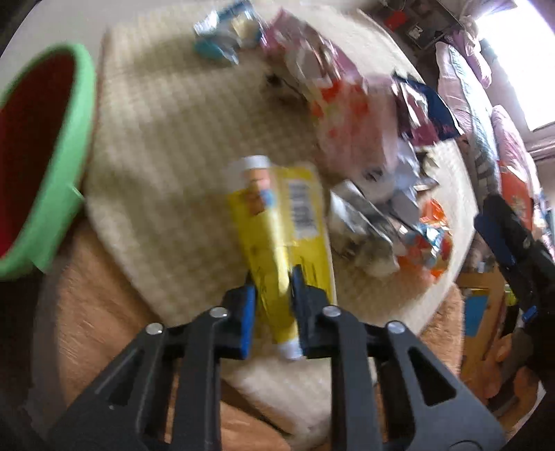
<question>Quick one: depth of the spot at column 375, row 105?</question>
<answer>12.9 cm</answer>
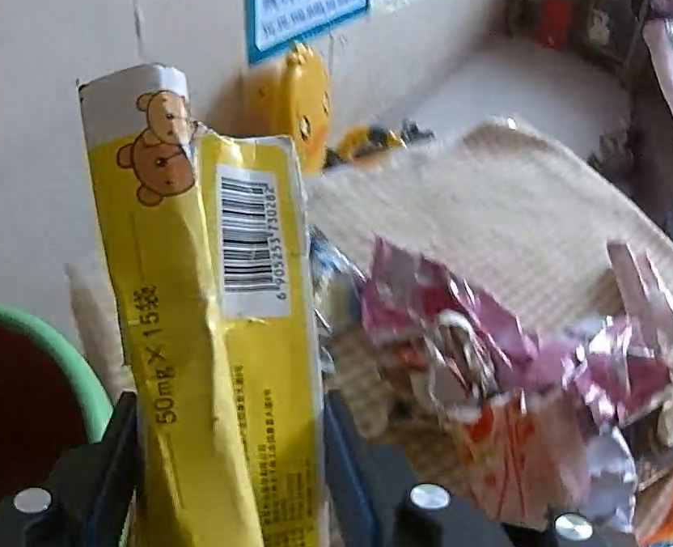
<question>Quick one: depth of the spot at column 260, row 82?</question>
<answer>74.7 cm</answer>
